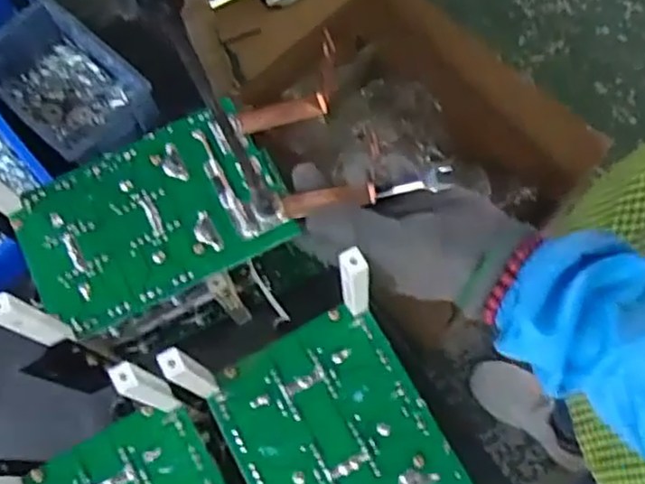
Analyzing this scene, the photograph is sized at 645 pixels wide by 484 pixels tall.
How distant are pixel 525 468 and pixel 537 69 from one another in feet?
2.664

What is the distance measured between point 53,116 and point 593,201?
0.508 meters

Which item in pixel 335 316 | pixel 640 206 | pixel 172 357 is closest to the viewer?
pixel 172 357

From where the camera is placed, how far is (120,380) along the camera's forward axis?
0.329 metres

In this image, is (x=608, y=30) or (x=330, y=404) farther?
(x=608, y=30)

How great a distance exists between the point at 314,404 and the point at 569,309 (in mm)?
155

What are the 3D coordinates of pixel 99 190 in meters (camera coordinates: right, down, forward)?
(-0.147, -0.034, 0.456)

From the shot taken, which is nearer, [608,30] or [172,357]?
[172,357]

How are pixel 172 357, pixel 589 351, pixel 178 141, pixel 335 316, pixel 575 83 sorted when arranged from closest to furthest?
pixel 172 357 < pixel 589 351 < pixel 335 316 < pixel 178 141 < pixel 575 83

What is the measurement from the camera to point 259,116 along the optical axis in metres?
0.462

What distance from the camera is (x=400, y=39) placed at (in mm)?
1263

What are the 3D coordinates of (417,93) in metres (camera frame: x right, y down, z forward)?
(0.169, -0.263, 1.221)

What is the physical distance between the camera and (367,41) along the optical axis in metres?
1.250

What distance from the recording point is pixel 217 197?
1.479 ft

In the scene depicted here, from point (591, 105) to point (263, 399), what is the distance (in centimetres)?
124.4

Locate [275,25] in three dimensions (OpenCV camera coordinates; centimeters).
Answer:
(-10.3, -47.3, 151.7)

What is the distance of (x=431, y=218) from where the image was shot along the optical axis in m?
0.424

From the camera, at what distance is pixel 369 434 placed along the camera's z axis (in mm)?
394

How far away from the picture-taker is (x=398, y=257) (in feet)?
1.368

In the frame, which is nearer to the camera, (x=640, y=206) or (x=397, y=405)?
(x=397, y=405)

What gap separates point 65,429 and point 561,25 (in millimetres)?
1367

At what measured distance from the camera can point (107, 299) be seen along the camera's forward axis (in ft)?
1.413

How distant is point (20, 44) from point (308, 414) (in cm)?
43.9
